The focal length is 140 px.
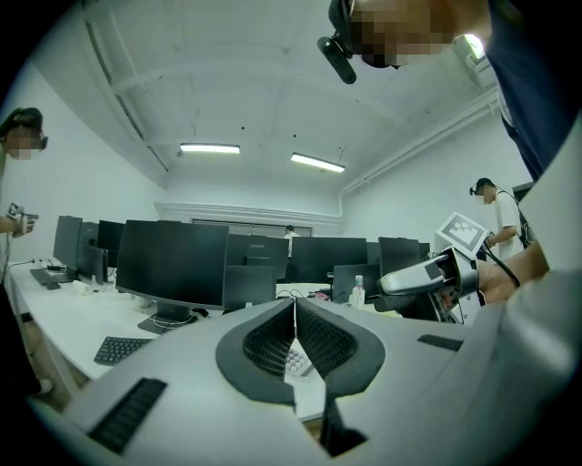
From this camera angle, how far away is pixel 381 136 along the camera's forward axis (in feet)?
7.07

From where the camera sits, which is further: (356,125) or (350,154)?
(350,154)

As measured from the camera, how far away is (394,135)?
2.04 m

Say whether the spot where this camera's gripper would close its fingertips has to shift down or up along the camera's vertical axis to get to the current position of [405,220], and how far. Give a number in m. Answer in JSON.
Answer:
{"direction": "up", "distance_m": 0.297}

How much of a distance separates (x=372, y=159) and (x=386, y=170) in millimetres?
478

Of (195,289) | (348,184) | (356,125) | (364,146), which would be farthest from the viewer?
(348,184)

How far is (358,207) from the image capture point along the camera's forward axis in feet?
11.19

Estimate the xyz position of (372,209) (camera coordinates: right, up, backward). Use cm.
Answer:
(191.6, 56.3, -298.1)

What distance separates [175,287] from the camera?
1.315ft

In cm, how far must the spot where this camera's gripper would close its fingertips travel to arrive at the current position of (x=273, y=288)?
66.6

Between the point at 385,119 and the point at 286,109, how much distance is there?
176.5cm

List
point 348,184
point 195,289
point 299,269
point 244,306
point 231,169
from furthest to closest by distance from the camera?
point 348,184 → point 231,169 → point 299,269 → point 244,306 → point 195,289

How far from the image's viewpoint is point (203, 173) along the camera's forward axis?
295.8 cm

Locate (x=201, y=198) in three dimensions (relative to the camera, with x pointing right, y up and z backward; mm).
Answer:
(-2188, 837, -2929)

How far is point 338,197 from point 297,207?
136.4 cm

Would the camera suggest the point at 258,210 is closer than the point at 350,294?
No

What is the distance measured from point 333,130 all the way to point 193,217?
368.2 cm

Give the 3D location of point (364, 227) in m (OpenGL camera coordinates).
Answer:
(1.802, 0.135, -3.197)

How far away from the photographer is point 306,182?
3656mm

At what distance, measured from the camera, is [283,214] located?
3408 mm

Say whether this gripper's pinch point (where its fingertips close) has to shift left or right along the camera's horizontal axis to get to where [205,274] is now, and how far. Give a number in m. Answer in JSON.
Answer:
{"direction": "left", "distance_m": 0.326}

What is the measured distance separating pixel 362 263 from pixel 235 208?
2875mm

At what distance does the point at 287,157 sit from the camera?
9.828 ft

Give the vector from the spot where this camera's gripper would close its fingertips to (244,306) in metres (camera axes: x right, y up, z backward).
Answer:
(-0.262, -0.335, -0.550)

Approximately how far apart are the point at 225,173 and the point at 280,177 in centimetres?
140.8

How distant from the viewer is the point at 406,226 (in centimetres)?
216.3

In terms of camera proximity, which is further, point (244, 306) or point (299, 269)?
point (299, 269)
